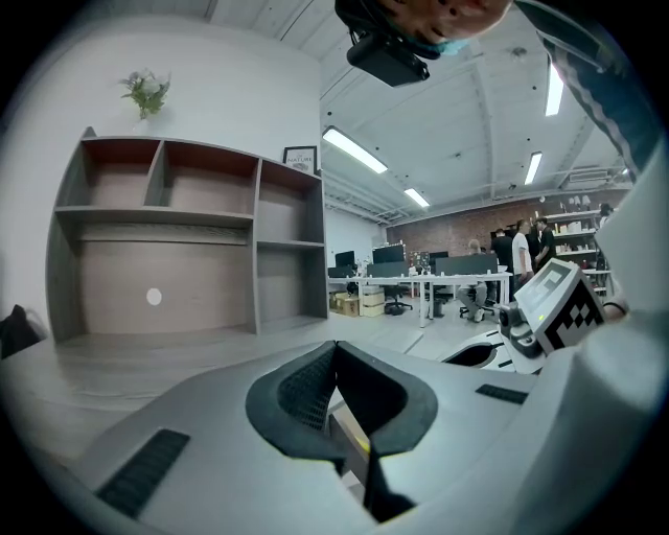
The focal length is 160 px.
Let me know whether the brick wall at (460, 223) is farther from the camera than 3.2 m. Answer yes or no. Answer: Yes
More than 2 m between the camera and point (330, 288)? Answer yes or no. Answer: Yes
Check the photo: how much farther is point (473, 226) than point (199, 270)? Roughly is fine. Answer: 3.4 m
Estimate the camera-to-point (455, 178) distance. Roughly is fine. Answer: 3.0 m
